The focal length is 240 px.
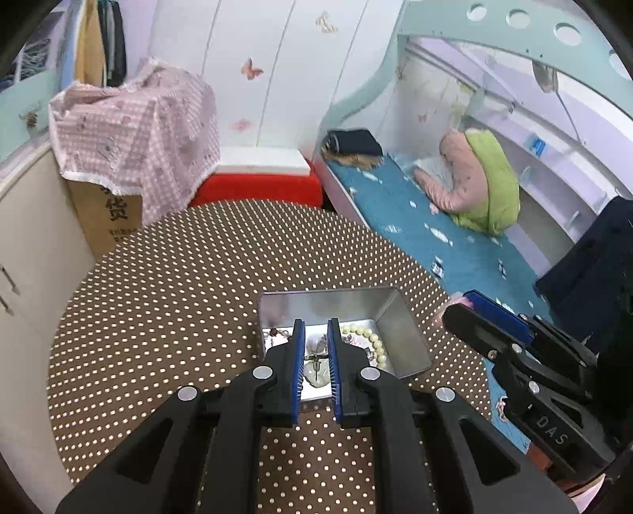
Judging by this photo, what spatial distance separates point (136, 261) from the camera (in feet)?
0.859

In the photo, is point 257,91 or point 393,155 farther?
point 393,155

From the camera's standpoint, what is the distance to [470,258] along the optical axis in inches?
40.03

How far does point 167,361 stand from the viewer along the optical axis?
0.195 meters

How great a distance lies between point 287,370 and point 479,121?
7.017 ft

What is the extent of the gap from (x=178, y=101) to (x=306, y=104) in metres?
0.873

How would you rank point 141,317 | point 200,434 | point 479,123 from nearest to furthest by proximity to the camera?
point 200,434 → point 141,317 → point 479,123

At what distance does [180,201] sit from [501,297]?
1.374 m

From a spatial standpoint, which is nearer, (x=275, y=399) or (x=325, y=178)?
(x=275, y=399)

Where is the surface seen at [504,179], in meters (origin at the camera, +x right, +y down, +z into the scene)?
(1.089, -0.500, 1.055)

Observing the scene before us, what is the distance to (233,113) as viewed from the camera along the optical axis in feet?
3.864

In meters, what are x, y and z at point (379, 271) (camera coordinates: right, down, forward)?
(0.092, 0.010, 0.358)

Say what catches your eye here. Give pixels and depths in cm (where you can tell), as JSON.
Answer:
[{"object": "teal cover", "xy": [434, 233], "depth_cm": 106.8}, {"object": "round brown polka-dot table", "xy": [178, 301], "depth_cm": 24.5}, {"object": "red stool", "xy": [257, 188], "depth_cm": 122.0}, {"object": "small earring", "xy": [316, 358]}, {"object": "silver metal tin", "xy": [399, 332], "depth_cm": 23.9}, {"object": "cream bead bracelet", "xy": [372, 337]}]

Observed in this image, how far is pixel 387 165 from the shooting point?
153.4cm

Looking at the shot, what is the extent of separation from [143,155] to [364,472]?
0.870 m

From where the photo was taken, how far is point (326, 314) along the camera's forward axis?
0.253 metres

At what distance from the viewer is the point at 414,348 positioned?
216mm

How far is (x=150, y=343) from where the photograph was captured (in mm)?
201
